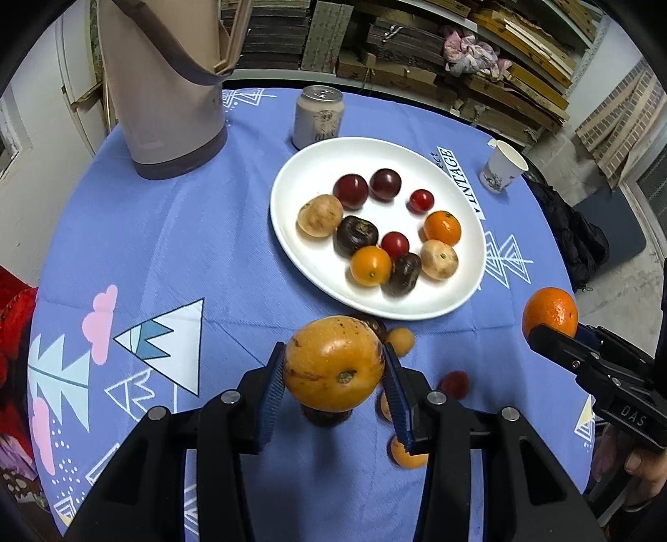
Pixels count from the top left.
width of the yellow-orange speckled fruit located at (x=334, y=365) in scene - 41 mm.
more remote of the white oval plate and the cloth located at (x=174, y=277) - The white oval plate.
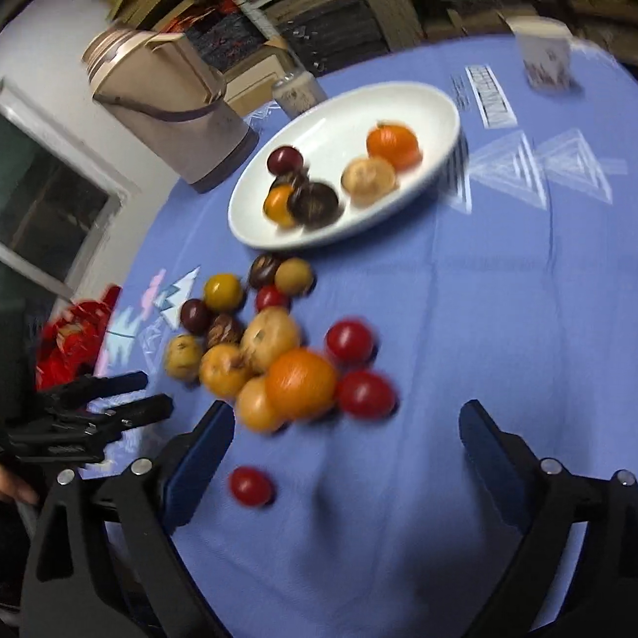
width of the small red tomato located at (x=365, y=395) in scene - 34 mm.
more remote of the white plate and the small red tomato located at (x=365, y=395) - The white plate.
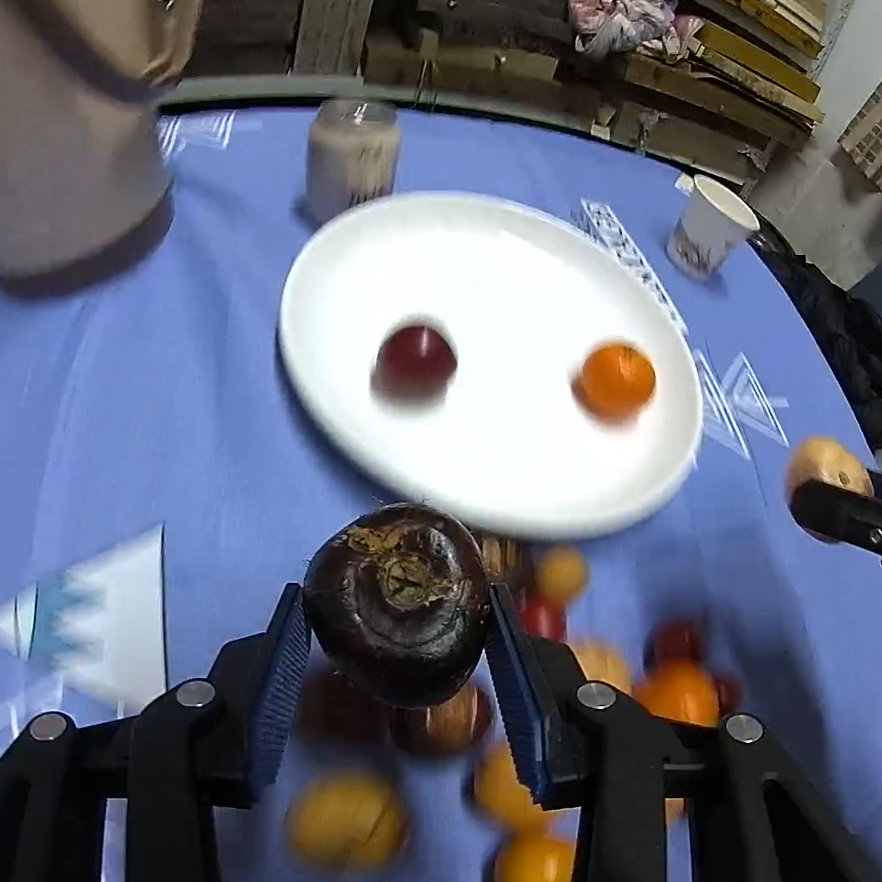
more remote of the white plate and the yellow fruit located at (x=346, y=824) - The white plate.
